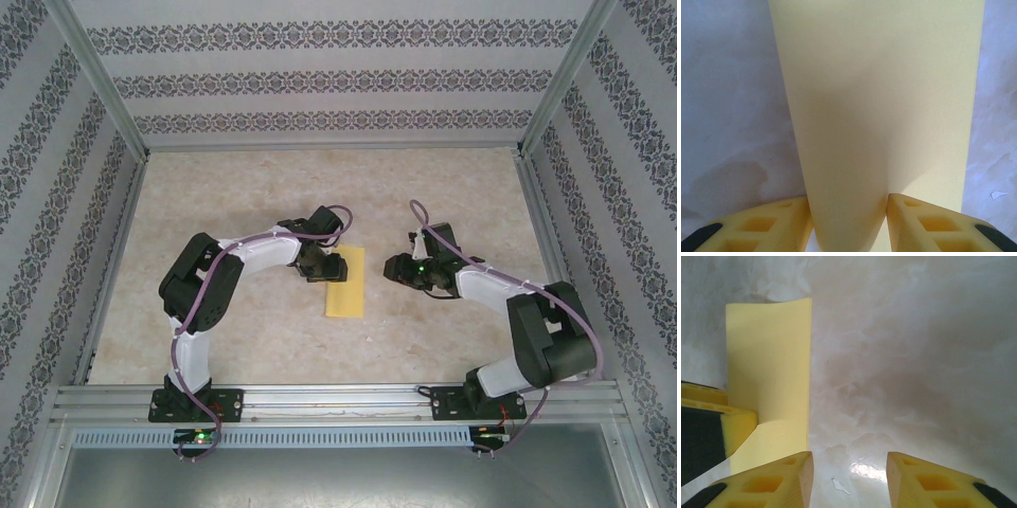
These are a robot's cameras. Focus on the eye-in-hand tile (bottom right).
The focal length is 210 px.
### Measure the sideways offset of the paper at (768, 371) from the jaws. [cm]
left by 7.4

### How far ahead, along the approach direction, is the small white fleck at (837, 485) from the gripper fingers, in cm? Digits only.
3.2

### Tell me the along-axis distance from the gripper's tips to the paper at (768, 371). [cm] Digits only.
10.4

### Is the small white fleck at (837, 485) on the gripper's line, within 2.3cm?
no

